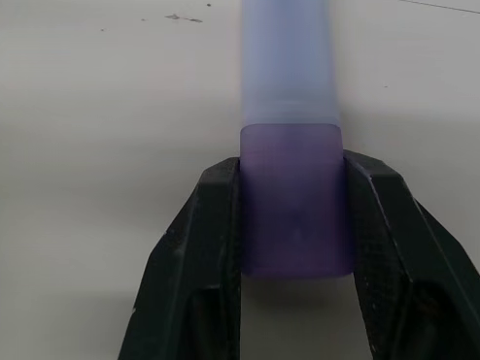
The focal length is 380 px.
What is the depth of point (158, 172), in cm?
10.3
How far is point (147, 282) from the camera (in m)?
0.06
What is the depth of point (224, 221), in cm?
6.8
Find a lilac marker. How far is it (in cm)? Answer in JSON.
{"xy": [294, 229], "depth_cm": 8.3}
